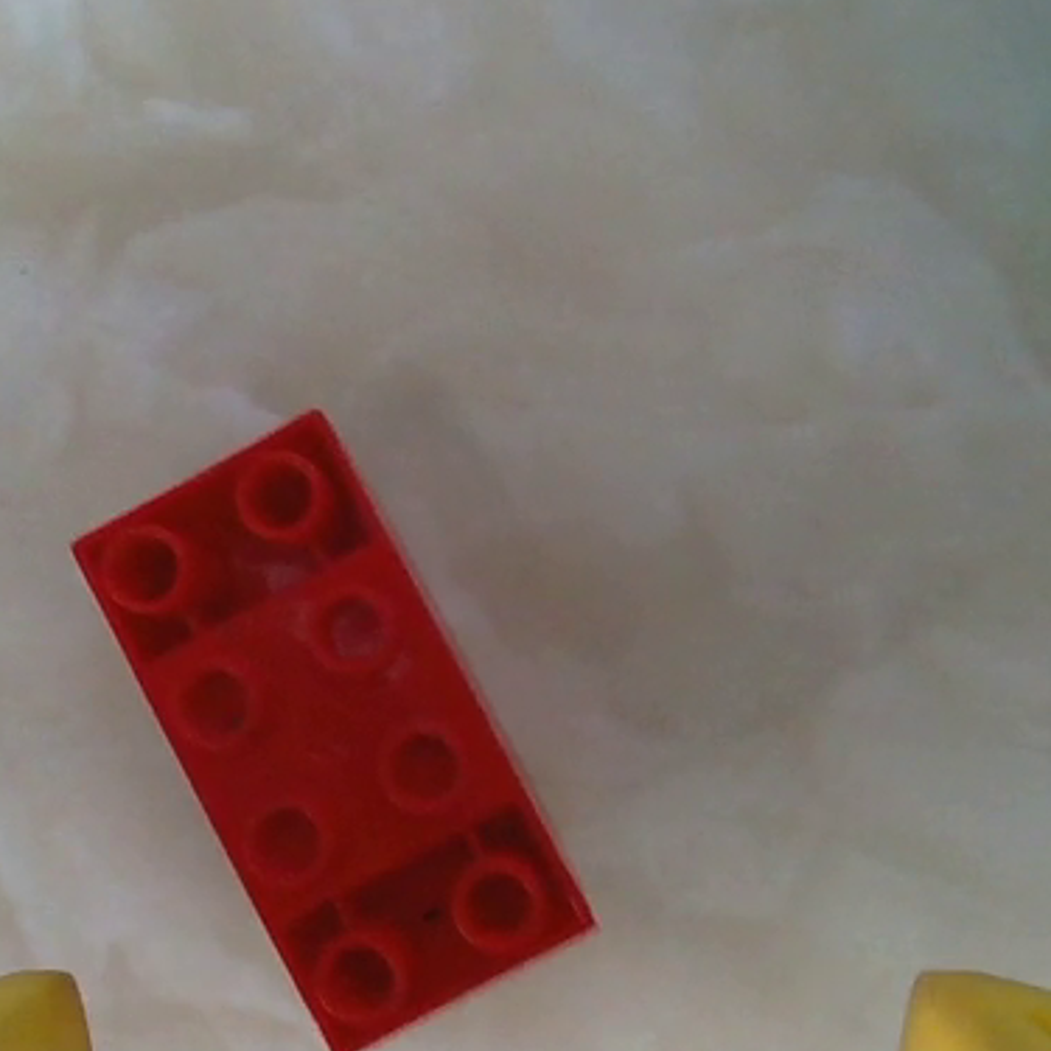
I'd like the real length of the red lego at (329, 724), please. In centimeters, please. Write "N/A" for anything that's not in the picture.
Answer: 6
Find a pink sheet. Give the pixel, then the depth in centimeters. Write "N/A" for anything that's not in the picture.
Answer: N/A
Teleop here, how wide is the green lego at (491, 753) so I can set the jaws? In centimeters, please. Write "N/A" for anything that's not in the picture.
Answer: N/A
